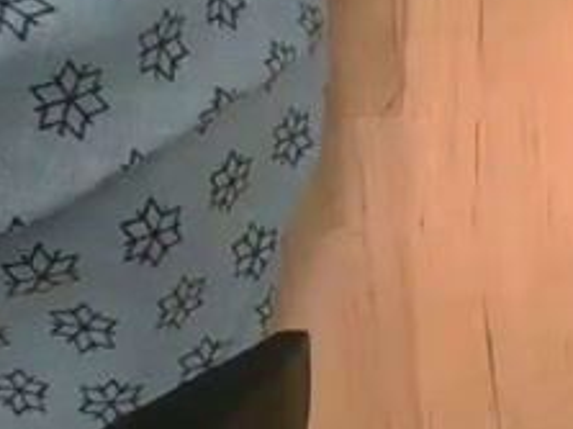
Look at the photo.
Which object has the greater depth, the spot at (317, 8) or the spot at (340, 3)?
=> The spot at (340, 3) is the farther one.
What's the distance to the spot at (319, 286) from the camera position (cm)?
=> Estimated at 16.4cm.
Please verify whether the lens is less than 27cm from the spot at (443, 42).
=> yes
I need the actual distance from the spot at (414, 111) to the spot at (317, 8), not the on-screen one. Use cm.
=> Roughly 3.2cm.
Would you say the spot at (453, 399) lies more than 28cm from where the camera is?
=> no
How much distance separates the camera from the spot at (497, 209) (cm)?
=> Close to 16.1cm.
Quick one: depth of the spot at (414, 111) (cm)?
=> Estimated at 16.6cm.
